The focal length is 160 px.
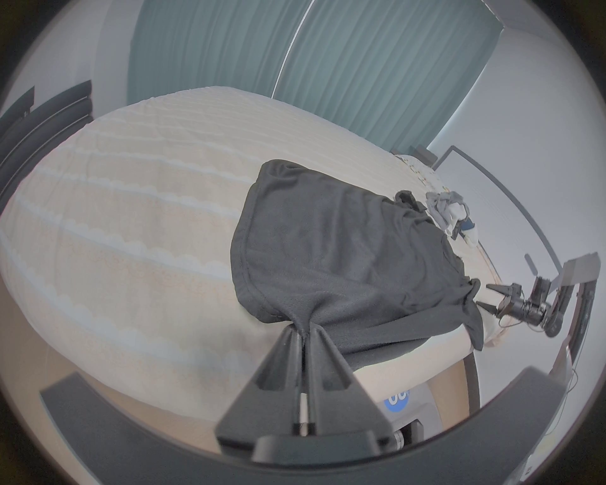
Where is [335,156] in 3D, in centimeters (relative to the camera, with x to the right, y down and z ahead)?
(10.4, -26.8, 47.0)

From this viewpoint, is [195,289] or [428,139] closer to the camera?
[195,289]

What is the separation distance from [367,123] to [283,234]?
5.735 ft

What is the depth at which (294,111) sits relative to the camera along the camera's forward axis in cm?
79.9

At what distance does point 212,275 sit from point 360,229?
0.206 m

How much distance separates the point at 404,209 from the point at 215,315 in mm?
452

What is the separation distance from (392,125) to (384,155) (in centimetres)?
79.2

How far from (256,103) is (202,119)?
1.575 ft

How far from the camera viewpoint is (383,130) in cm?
137.1

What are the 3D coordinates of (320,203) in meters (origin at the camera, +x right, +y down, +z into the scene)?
(0.028, -0.060, 0.249)

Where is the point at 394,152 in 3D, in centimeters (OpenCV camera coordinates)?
(99.2, -97.5, 149.7)

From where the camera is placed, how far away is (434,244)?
1.157ft

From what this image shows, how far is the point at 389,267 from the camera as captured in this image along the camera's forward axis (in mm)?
220

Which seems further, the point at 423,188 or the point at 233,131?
the point at 423,188

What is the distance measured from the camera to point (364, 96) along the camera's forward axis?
3.675 feet

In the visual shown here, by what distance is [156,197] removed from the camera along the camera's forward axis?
6.02 inches

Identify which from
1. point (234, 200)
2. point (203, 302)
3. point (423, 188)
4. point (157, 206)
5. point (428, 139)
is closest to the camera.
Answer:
point (203, 302)

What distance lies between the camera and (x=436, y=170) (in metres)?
1.288

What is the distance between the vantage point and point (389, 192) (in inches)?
18.64

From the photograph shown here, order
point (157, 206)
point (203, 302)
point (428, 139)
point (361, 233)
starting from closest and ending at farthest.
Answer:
point (203, 302) < point (157, 206) < point (361, 233) < point (428, 139)

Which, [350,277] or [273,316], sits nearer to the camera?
[273,316]

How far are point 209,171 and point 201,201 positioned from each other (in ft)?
0.222

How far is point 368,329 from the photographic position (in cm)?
15.3
